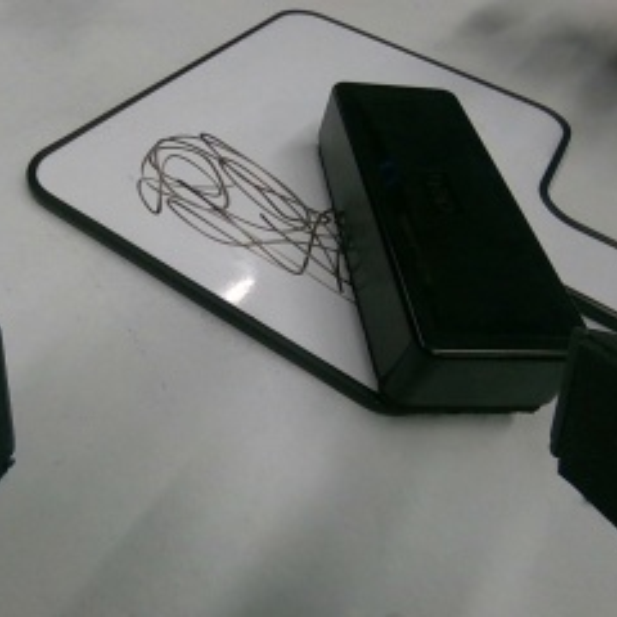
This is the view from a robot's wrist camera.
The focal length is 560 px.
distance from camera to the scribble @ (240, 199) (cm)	20.5
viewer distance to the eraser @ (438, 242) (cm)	15.6
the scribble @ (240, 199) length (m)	0.081
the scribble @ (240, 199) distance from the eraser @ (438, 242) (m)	0.076
